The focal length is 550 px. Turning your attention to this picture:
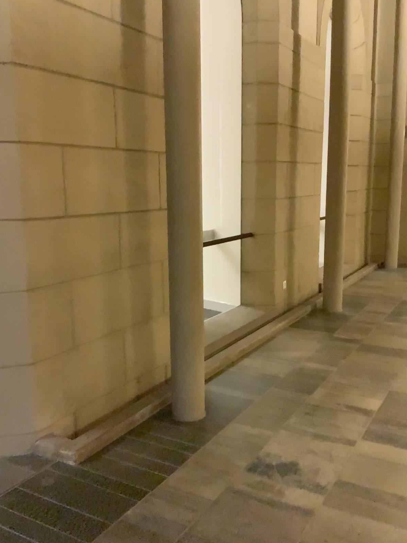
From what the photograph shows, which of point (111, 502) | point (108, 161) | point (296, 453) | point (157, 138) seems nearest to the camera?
point (111, 502)

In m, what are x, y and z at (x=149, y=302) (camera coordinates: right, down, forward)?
(-0.38, 0.22, 3.85)

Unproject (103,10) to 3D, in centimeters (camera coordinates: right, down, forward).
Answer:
(-60, -157, 331)

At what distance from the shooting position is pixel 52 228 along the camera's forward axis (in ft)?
10.2

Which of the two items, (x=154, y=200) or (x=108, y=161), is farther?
(x=154, y=200)

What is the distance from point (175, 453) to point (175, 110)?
6.38 feet

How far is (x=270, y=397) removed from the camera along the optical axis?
150 inches

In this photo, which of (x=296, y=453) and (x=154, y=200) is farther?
(x=154, y=200)

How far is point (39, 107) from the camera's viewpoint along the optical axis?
294cm

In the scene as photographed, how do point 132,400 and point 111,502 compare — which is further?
point 132,400

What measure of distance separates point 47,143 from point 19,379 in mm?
1312

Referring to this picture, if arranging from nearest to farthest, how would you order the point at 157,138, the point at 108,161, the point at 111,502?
the point at 111,502, the point at 108,161, the point at 157,138

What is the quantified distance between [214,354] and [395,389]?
1.44 meters

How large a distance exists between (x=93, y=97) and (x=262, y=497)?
2.43 metres

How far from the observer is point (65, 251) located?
3195 mm

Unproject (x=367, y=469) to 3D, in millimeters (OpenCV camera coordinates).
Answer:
(860, 1037, 2866)

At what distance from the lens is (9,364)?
2.98m

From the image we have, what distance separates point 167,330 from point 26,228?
1106 millimetres

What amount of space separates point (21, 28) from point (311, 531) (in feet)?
9.13

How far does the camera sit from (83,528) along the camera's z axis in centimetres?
237

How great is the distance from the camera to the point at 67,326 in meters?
3.26

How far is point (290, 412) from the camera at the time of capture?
11.7ft

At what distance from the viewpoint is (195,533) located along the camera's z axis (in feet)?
7.69
